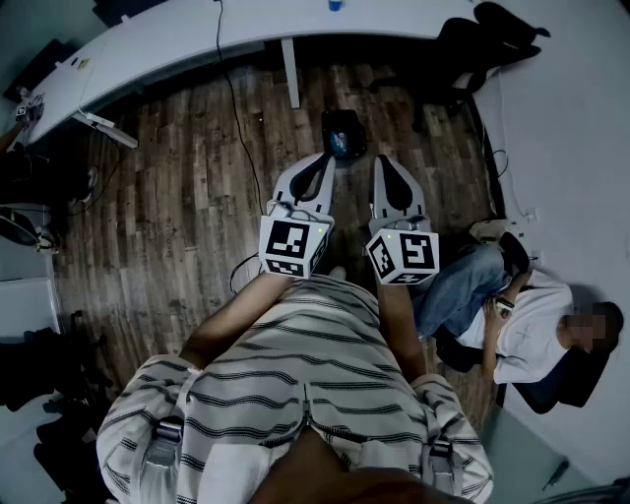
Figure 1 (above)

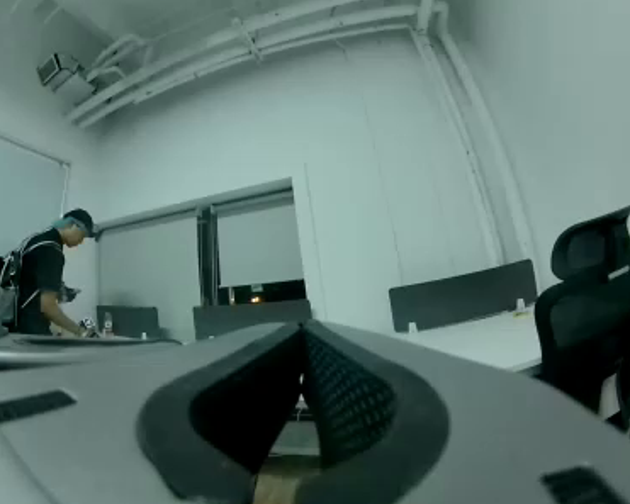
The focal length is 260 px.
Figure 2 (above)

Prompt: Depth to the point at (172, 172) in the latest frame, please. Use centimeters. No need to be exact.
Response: 189 centimetres

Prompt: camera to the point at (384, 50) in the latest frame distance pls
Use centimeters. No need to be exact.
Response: 155 centimetres

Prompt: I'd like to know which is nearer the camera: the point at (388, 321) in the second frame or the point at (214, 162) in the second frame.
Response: The point at (388, 321) in the second frame

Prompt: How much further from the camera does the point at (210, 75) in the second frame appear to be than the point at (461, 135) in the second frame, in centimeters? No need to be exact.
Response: 53 centimetres

